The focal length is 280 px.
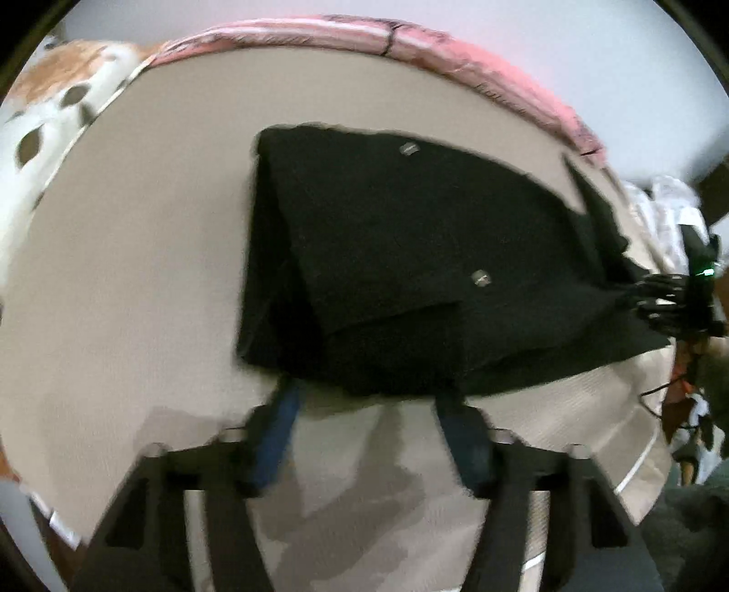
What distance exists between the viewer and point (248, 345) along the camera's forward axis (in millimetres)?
151

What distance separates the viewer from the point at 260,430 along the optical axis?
0.267 feet

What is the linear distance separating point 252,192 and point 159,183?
0.090 m

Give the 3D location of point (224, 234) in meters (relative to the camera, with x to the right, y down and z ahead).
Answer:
(-0.102, -0.053, 0.179)

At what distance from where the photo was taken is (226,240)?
17.9 centimetres

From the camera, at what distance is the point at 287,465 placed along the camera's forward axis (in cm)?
14.5

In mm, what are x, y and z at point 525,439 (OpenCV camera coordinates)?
(135, 111, 191)

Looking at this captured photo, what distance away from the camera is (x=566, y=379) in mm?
226

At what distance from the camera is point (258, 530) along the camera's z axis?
0.404ft

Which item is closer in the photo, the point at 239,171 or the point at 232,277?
the point at 232,277

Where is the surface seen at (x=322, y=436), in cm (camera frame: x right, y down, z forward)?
(-2.6, 7.8, 15.7)

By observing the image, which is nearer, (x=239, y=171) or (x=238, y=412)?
(x=238, y=412)

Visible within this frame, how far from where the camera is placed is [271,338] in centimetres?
15.4

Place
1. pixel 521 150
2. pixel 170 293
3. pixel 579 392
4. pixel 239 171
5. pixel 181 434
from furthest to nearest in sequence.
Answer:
pixel 521 150
pixel 579 392
pixel 239 171
pixel 170 293
pixel 181 434

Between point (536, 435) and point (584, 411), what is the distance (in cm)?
9.2

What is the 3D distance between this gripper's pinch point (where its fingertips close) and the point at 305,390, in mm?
51

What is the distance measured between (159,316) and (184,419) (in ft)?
0.224

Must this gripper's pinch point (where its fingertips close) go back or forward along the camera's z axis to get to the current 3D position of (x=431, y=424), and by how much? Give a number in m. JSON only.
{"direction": "forward", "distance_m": 0.046}

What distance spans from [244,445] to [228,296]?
4.69 inches

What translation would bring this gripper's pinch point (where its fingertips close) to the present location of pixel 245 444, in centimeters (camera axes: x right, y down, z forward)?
(-3.7, 0.7, -5.7)

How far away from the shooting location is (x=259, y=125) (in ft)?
0.720

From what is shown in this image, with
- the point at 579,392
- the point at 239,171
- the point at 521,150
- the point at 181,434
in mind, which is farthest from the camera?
the point at 521,150

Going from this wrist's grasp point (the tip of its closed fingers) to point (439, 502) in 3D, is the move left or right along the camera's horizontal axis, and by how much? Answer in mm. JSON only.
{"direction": "right", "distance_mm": 52}

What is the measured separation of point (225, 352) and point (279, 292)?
5.1cm

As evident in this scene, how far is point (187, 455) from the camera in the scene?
2.67 inches

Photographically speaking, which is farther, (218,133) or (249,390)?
(218,133)

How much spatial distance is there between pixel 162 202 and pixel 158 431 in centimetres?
17.1
